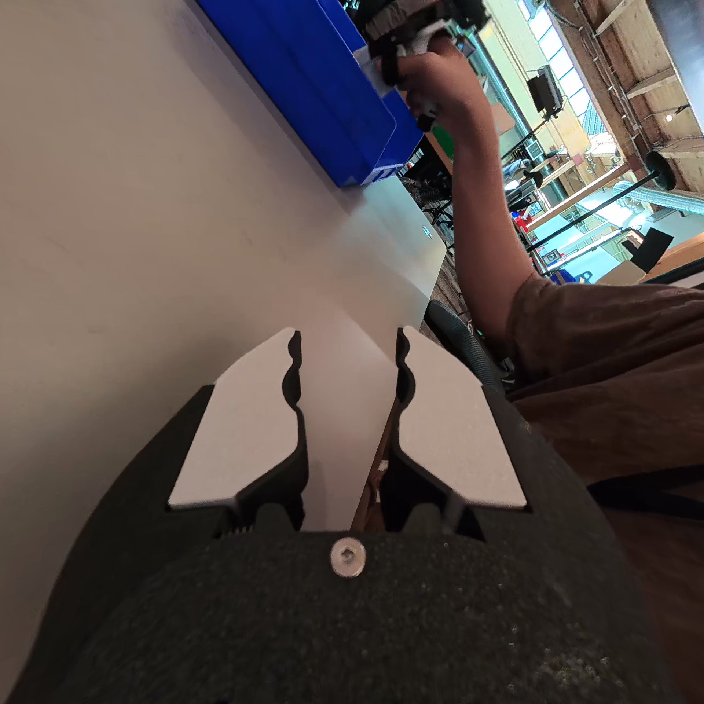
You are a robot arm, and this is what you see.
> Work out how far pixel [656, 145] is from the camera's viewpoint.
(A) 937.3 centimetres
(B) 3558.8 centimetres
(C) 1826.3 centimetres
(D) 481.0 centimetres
D
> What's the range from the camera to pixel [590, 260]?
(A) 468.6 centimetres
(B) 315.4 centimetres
A
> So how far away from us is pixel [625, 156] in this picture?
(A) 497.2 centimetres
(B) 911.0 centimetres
A
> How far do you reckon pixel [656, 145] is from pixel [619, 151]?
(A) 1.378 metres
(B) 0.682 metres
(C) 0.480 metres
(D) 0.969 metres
C
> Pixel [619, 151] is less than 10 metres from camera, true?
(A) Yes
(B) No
A
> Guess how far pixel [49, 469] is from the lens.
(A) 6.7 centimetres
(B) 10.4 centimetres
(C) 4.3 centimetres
B
